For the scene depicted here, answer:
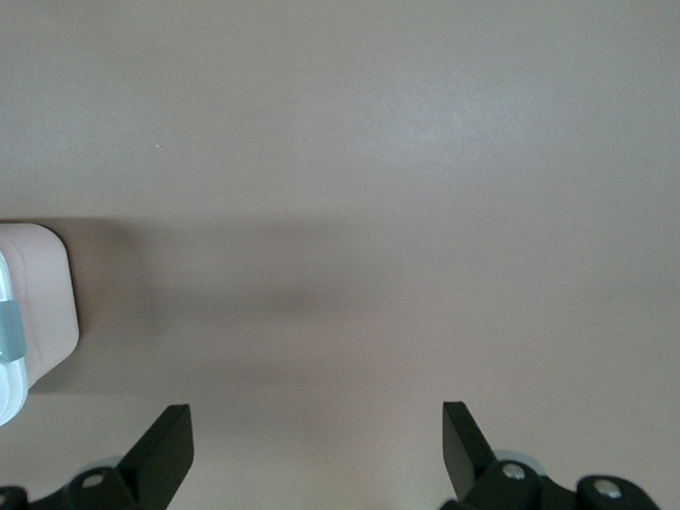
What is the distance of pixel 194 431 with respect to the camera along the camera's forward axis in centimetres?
62.6

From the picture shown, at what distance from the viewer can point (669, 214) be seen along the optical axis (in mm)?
516

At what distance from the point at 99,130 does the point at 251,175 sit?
20.2 cm

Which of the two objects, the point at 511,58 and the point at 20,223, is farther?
the point at 20,223

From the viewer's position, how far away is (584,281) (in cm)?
54.1

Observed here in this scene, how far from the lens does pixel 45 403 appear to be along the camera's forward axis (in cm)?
63.2

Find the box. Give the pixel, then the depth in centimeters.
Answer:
[41,310], 50.8 centimeters

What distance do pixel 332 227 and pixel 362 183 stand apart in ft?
0.222

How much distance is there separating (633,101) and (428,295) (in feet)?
1.098

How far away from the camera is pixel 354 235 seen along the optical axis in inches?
21.64

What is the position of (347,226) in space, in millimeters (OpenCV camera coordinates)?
(9, -37, 548)

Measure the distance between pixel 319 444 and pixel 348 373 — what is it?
0.396 ft

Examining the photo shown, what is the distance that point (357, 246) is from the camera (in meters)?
0.553

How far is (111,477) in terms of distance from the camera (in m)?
0.108

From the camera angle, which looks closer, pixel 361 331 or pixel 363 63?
pixel 363 63

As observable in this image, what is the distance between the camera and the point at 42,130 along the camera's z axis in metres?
0.548

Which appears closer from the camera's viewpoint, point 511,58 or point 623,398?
point 511,58

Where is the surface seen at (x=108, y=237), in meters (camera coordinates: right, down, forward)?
(-0.310, -0.023, 0.572)
